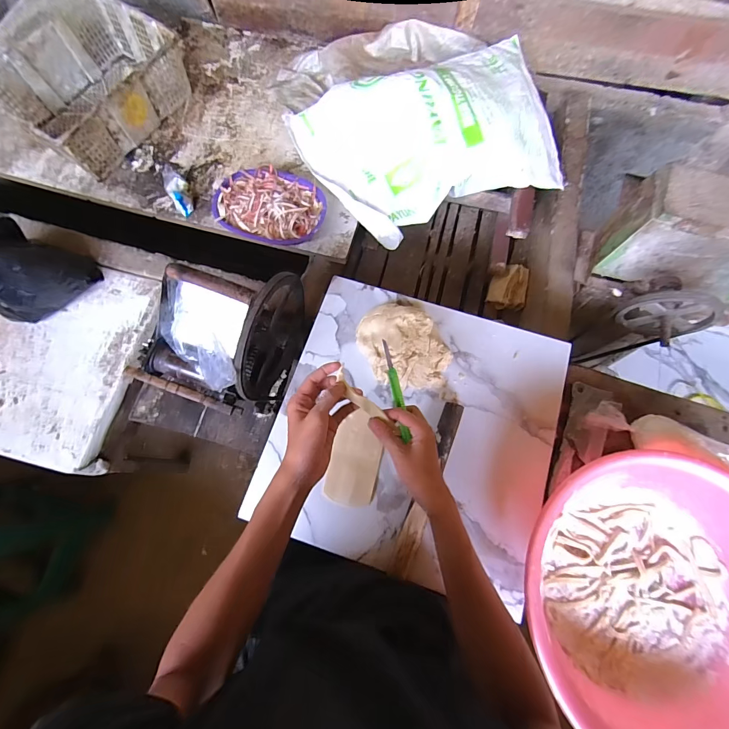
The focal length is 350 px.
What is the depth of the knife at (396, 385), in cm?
51.2
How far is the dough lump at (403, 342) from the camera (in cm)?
67.3
